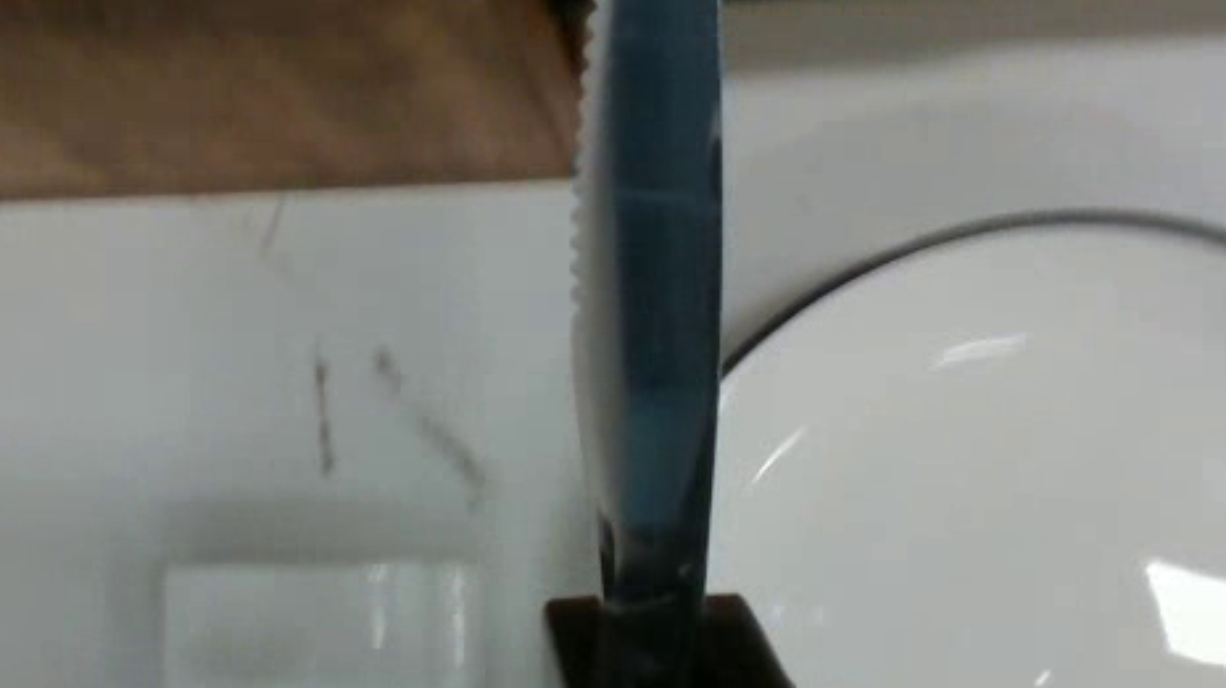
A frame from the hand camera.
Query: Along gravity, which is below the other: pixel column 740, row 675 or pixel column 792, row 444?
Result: Pixel column 792, row 444
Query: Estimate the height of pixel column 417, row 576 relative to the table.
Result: 0.015 m
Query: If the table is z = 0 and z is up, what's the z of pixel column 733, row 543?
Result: 0.016 m
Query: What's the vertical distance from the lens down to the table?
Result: 0.367 m
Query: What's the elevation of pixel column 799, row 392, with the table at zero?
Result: 0.024 m
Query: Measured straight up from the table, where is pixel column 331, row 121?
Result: 0.057 m
